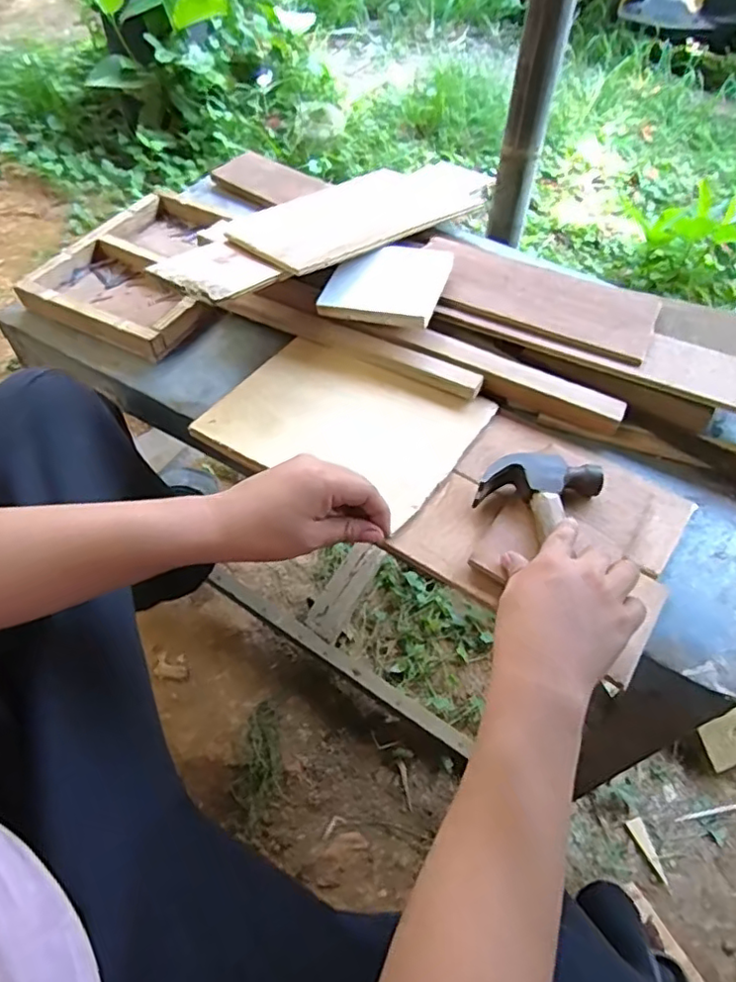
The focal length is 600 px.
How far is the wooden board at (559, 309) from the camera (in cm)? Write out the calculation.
Edges: (429, 244), (660, 308)
Real size ≈ 29.0 cm
Size in pixels = sqrt((660 - 429)^2 + (308 - 244)^2) = 240 px
Distance from the camera = focal length * real size / size in pixels = 600 * 29.0 / 240 = 72.5 cm
